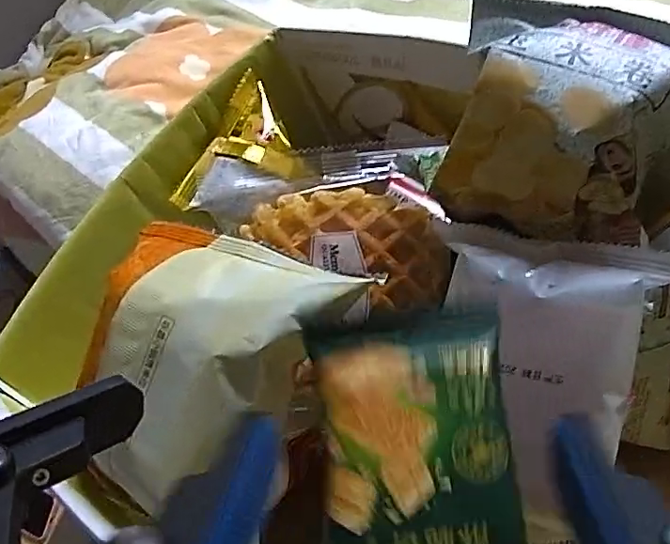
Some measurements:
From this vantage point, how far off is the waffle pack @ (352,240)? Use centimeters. 21.6 cm or so.
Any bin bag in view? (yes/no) no
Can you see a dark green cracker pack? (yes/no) yes
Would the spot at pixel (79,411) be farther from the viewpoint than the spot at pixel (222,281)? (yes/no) no
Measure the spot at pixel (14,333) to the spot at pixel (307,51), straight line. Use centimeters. My estimate is 21.4 cm.
